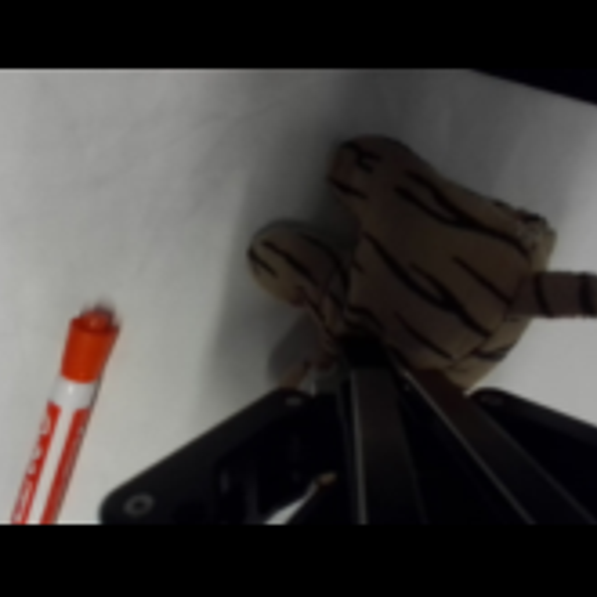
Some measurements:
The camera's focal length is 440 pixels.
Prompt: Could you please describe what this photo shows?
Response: A dark robotic gripper reaches in from the bottom of the view toward a tan plush toy with black stripes. A white marker with a red-orange cap and red markings lies to the left. Both rest on a pale, plain surface.

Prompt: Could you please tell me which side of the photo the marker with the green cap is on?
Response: The left, but its cap is red-orange.

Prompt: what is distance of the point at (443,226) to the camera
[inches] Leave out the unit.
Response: 5.8

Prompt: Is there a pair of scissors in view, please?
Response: No, there are no scissors in view.

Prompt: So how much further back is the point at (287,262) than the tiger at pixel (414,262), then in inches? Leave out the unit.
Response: 1.0

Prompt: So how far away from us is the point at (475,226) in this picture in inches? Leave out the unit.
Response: 5.7

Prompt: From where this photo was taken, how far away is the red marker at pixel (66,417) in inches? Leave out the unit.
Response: 7.1

